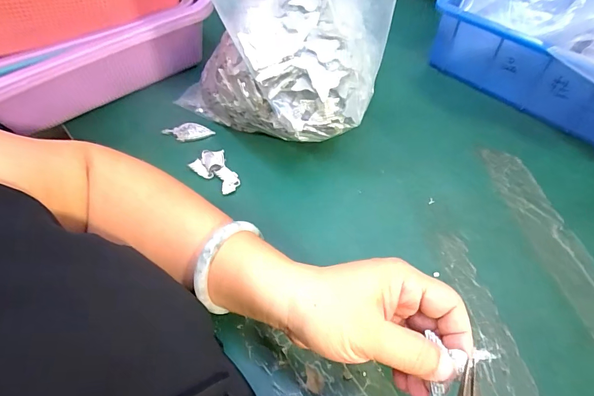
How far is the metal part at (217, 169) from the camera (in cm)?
39.7
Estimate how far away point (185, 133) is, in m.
0.43
